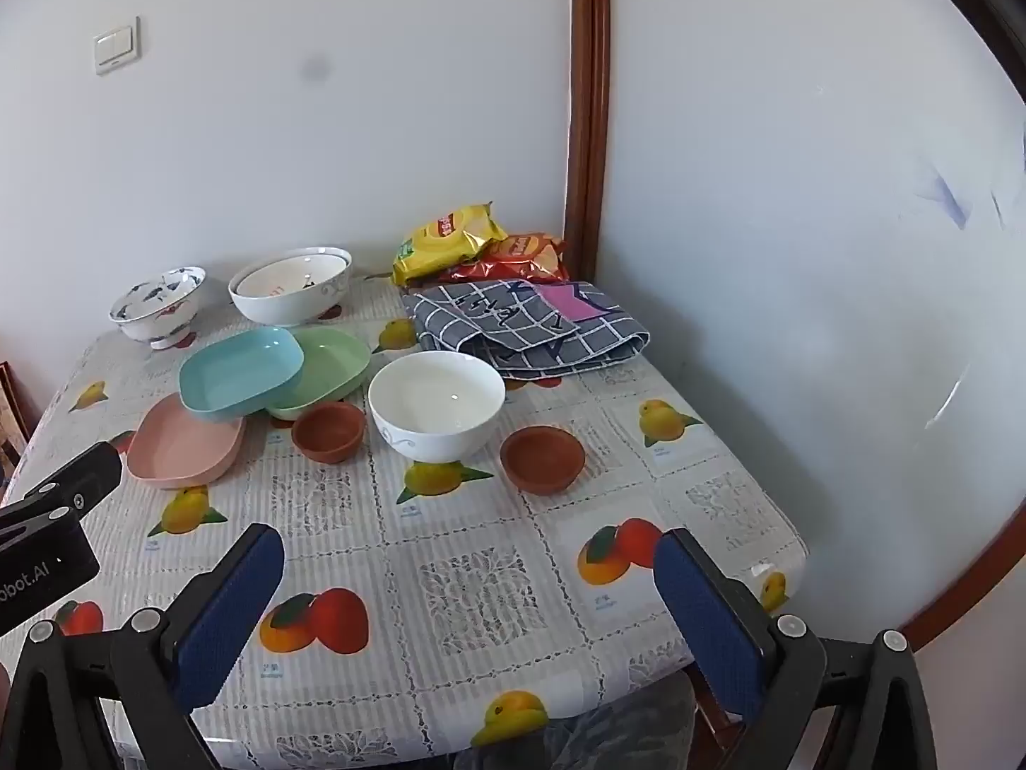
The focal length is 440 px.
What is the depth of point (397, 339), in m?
0.566
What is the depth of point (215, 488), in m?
0.368
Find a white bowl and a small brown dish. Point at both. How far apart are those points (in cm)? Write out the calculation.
White bowl: at (434, 403), depth ≈ 43.0 cm
Small brown dish: at (540, 460), depth ≈ 38.5 cm
Difference in the image plane ≈ 11.1 cm
Depth difference = 43.0 - 38.5 = 4.5 cm
Straight-line distance = √(difference in the image plane² + depth difference²) = √(11.1² + 4.5²) = 12.0 cm
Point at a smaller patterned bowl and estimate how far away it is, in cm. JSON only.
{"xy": [156, 313], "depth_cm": 49.8}
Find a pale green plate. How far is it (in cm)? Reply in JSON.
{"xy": [337, 358], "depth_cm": 52.9}
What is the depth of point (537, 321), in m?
0.548
